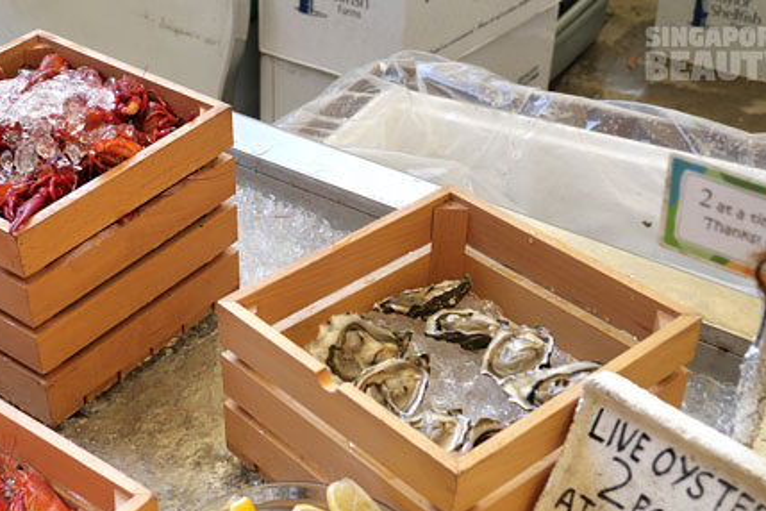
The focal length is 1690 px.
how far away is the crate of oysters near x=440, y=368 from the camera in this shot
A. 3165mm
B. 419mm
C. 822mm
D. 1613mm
D. 1613mm
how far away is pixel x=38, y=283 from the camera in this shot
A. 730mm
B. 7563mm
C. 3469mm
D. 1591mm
D. 1591mm
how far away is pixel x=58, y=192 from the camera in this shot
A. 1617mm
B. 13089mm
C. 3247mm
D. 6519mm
A. 1617mm
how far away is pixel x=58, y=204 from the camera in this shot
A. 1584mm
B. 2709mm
A. 1584mm
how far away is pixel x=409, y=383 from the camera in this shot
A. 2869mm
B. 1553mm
B. 1553mm
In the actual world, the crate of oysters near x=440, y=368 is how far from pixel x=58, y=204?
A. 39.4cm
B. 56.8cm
A. 39.4cm
